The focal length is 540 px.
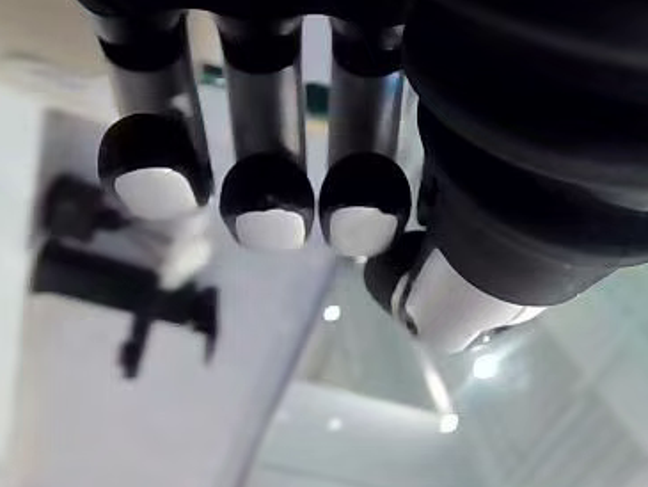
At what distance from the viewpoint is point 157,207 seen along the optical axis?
111mm

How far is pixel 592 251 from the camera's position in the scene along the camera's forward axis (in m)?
0.069

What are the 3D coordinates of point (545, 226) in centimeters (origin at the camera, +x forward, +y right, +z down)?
(6.9, 2.8, -0.2)

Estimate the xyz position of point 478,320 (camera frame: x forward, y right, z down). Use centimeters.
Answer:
(9.6, 2.8, 1.4)

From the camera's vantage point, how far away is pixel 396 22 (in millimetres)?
93

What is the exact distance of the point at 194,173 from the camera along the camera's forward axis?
0.360 ft

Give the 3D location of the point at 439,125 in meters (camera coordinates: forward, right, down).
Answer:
(0.077, 0.016, -0.016)

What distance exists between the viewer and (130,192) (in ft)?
0.351

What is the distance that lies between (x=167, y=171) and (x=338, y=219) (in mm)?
34

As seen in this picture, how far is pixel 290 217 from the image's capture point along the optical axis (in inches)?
4.49

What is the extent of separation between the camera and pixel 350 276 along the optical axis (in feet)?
2.258

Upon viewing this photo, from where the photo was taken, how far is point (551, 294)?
0.082 m

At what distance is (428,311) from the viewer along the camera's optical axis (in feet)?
0.339

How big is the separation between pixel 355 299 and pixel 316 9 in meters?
0.631
